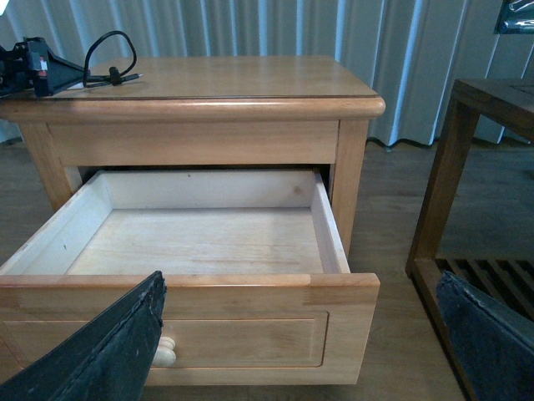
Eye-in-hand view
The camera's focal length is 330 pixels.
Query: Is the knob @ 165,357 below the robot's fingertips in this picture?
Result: yes
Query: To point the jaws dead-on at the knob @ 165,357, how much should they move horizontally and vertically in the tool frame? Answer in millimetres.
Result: 95 mm to the left and 184 mm down
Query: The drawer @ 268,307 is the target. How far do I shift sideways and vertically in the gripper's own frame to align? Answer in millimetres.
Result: 8 mm to the left and 142 mm down
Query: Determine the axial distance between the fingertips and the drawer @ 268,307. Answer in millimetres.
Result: 121 mm
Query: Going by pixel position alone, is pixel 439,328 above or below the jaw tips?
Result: below
